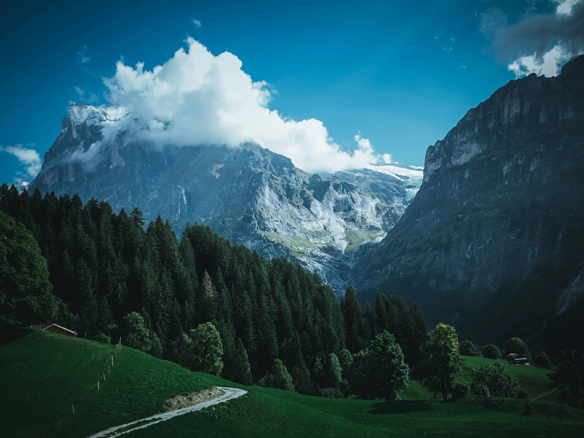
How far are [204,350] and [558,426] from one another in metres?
55.5

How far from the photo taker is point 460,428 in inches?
1640

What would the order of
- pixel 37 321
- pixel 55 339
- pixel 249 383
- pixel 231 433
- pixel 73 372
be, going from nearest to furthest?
pixel 231 433 < pixel 73 372 < pixel 55 339 < pixel 37 321 < pixel 249 383

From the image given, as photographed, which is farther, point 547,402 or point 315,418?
point 547,402

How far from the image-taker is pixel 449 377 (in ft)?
190

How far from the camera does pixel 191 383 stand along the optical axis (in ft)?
137

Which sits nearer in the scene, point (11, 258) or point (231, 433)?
point (231, 433)

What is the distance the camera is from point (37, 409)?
3267 centimetres

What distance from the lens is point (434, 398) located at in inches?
2634

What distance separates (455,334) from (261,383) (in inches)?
1593

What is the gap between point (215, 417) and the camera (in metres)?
35.0

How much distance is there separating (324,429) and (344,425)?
144 inches

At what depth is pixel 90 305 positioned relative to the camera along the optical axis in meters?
71.2

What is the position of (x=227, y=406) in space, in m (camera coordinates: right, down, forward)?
(-6.62, 19.37, 37.23)

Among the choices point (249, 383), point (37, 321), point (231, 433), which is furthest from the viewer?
point (249, 383)

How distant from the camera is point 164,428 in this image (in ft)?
104

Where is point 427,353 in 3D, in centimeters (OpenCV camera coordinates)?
(2314, 2298, 6164)

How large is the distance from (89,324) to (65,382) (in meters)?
33.3

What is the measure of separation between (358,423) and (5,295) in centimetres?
4917

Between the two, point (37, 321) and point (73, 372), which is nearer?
point (73, 372)

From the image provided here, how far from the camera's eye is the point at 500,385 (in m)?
64.3

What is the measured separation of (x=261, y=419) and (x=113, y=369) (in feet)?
59.7

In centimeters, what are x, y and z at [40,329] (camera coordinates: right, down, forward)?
(-3845, 1683, 5490)
